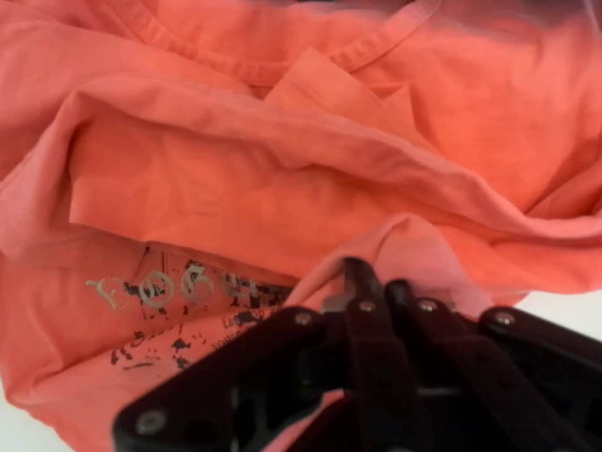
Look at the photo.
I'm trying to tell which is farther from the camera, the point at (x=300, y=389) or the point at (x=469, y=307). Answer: point at (x=469, y=307)
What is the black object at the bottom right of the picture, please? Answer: The robot's gripper
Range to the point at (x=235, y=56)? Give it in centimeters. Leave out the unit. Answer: 23.3
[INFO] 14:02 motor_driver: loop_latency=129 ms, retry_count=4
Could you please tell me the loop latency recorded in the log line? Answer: 129 ms
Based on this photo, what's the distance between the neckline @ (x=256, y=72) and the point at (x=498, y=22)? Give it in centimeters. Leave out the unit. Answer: 12.0
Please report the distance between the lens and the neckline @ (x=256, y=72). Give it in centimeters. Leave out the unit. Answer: 22.8
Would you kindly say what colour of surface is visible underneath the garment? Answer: A white surface
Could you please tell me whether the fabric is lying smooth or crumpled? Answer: The fabric is crumpled, with several loose folds.
